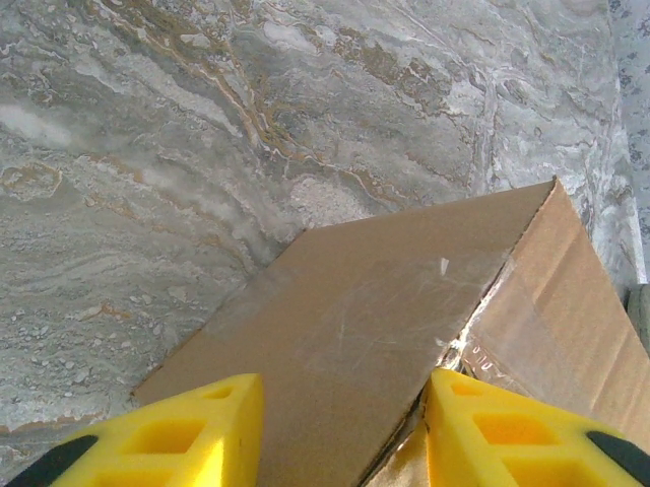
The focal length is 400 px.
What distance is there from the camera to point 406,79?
1.038ft

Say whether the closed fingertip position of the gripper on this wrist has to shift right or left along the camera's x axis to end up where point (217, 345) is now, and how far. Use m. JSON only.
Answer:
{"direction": "left", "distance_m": 0.051}

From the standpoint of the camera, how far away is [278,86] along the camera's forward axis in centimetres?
25.3

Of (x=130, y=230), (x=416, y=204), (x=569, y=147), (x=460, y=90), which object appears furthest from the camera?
(x=569, y=147)

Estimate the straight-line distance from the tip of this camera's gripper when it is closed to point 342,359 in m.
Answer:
0.017

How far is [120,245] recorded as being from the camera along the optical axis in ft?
0.652

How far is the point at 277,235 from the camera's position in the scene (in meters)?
0.247

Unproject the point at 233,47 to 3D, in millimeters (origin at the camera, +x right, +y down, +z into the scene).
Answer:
(-58, -118, 238)

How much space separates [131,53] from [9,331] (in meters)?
0.147

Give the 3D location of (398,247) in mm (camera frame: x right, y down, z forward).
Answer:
(25, 1, 147)

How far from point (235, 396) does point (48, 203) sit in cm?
16.2

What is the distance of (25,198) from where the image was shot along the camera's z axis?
17.9 centimetres

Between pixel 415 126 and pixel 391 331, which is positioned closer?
pixel 391 331

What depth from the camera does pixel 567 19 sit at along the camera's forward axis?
47.1cm

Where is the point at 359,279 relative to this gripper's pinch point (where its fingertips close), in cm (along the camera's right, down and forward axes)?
(0.9, -2.2, 5.2)

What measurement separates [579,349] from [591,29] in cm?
55.7

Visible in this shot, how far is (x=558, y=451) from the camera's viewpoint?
5.7 centimetres

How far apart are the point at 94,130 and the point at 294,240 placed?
122 millimetres

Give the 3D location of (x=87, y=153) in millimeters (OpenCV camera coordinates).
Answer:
(-118, -44, 193)

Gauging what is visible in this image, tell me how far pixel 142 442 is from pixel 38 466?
0.015 meters

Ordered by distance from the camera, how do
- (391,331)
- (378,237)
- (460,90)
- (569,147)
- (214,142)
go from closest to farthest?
(391,331)
(378,237)
(214,142)
(460,90)
(569,147)

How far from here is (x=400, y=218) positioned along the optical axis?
170 mm

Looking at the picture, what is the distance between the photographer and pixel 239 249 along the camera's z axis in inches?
9.16

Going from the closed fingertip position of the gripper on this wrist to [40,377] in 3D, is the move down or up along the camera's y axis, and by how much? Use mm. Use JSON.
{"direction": "down", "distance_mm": 25}

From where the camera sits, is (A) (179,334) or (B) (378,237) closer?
(B) (378,237)

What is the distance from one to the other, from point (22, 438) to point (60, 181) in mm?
116

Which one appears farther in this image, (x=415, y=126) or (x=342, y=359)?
(x=415, y=126)
